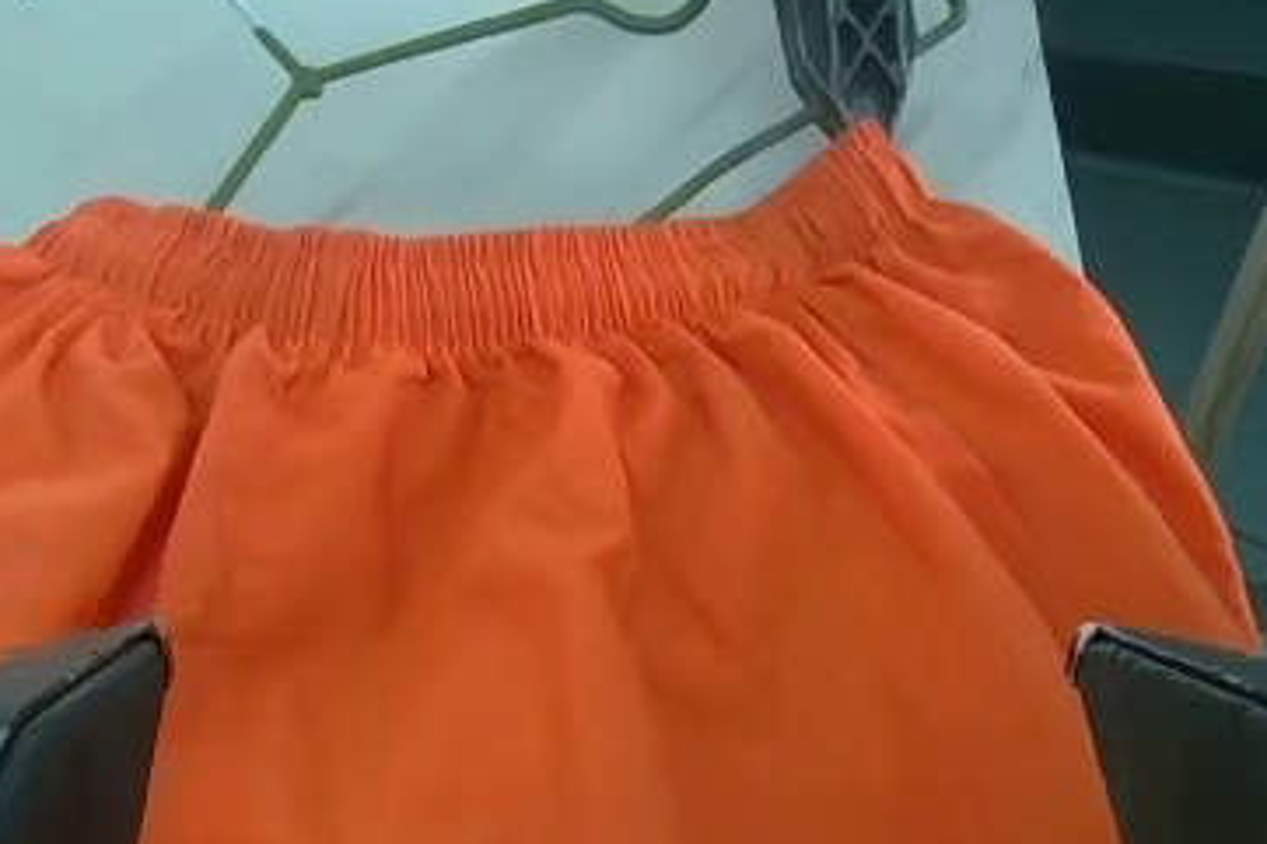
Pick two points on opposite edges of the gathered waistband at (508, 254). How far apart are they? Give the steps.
True size ≈ 19.7 cm
Endpoints: (114, 292), (916, 215)
Apparent size = sqrt((916 - 114)^2 + (292 - 215)^2) = 806 px
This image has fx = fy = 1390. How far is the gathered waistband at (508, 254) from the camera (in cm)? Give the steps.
Distance = focal length * true size / apparent size = 1390 * 19.7 / 806 = 34.0 cm
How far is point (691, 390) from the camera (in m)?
0.32
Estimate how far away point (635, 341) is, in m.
0.33
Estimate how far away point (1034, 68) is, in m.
0.40
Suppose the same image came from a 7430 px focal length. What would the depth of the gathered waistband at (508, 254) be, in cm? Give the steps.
Distance = focal length * true size / apparent size = 7430 * 19.7 / 806 = 181.6 cm
